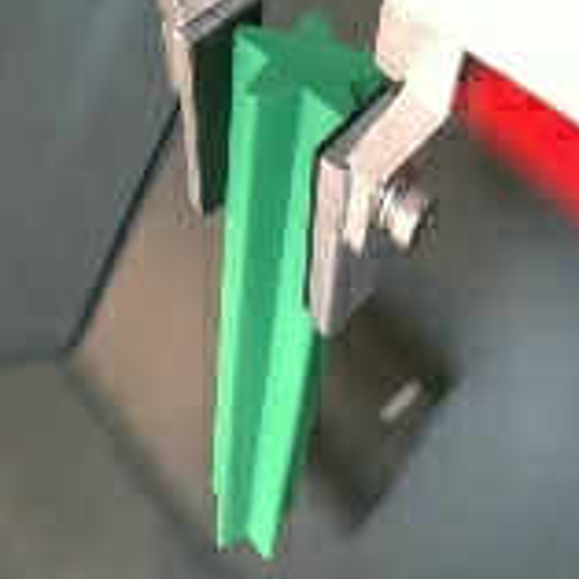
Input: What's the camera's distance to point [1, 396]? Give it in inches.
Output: Point [1, 396] sits about 20.9 in away.
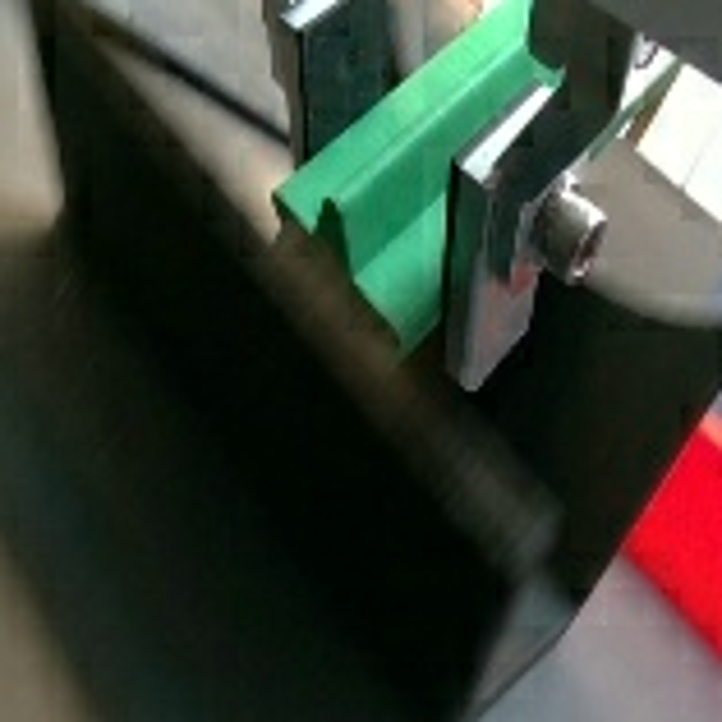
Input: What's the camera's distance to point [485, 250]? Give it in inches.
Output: Point [485, 250] sits about 4.6 in away.
